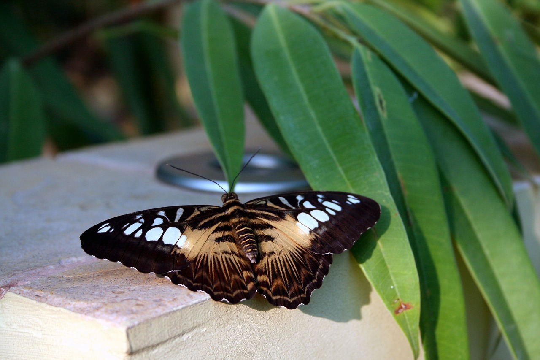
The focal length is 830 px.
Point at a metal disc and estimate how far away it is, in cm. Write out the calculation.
Position in the image: (248, 180)
Opposite edges: (156, 170), (304, 178)
Span in the image = √((304 - 156)² + (178 - 170)²) = 148 px
True span ≈ 5.9 cm
Depth = focal length · true span / span in the image = 830 · 5.9 / 148 = 33.1 cm
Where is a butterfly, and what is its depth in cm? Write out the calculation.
Position in the image: (240, 242)
Opposite edges: (85, 249), (376, 221)
Span in the image = √((376 - 85)² + (249 - 221)²) = 292 px
True span ≈ 8.2 cm
Depth = focal length · true span / span in the image = 830 · 8.2 / 292 = 23.3 cm
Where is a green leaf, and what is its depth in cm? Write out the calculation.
Position in the image: (335, 150)
Opposite edges: (268, 7), (416, 355)
Span in the image = √((416 - 268)² + (355 - 7)²) = 378 px
True span ≈ 11.9 cm
Depth = focal length · true span / span in the image = 830 · 11.9 / 378 = 26.1 cm
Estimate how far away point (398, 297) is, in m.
0.231
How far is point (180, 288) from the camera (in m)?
0.225
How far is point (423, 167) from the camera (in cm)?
25.8
